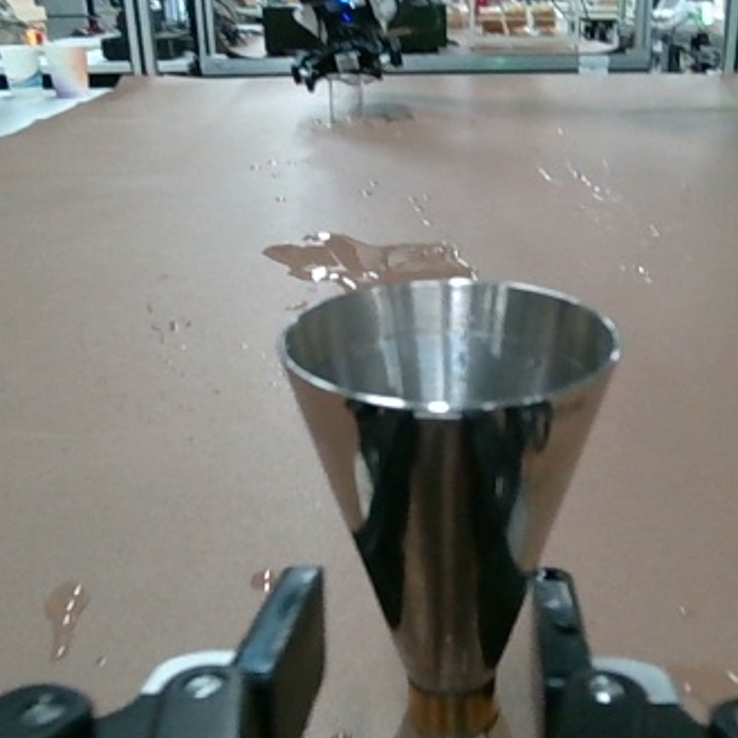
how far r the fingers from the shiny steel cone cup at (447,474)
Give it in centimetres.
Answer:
6.0cm.
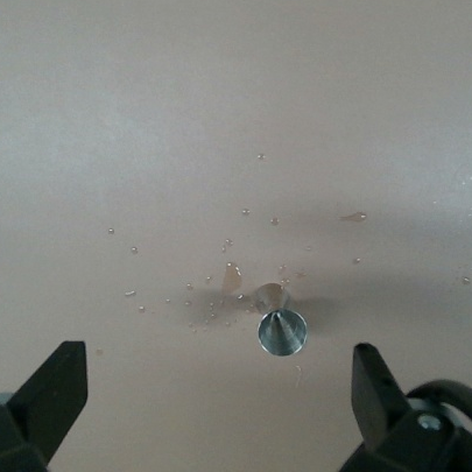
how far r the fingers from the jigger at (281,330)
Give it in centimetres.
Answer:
29.1cm.
